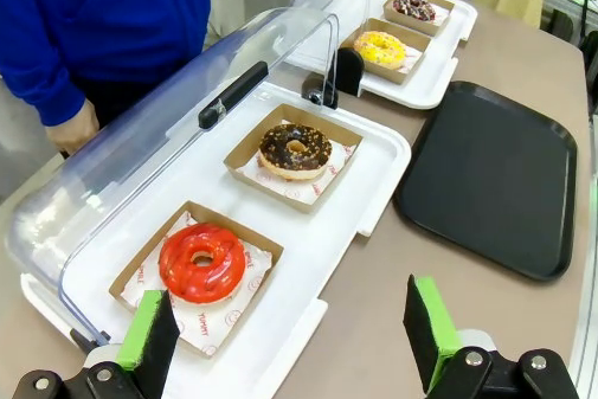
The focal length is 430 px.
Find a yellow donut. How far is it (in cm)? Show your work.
Location: (379, 47)
Edges: (356, 41), (405, 56)
Span in the image = sqrt((405 - 356)^2 + (56 - 41)^2) = 51 px
Physical span: about 9.0 cm
Depth = focal length * physical span / span in the image = 430 * 9.0 / 51 = 75.9 cm
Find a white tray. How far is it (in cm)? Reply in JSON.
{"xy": [216, 397], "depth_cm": 37.0}
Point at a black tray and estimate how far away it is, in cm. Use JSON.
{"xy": [487, 184], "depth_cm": 54.9}
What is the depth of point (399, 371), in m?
0.385
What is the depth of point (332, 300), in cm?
44.5
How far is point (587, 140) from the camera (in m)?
0.614
